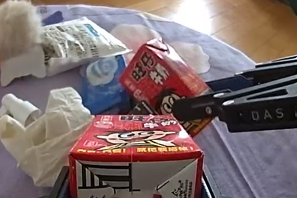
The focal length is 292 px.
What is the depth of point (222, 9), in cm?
185.9
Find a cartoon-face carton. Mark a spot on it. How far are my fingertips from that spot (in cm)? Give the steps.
Where the fingertips would meet: at (130, 182), depth ≈ 13.1 cm
Cartoon-face carton: at (134, 175), depth ≈ 9.8 cm
Ahead = object depth − fingertip depth = 9.8 − 13.1 = -3.3 cm
Right of the fingertips ≈ 0.1 cm
Down from the fingertips ≈ -1.1 cm
Straight-line distance = √(ahead² + right² + down²) = √((-3.3)² + 0.1² + (-1.1)²) = 3.5 cm
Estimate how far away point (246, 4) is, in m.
2.056
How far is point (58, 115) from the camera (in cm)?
21.5
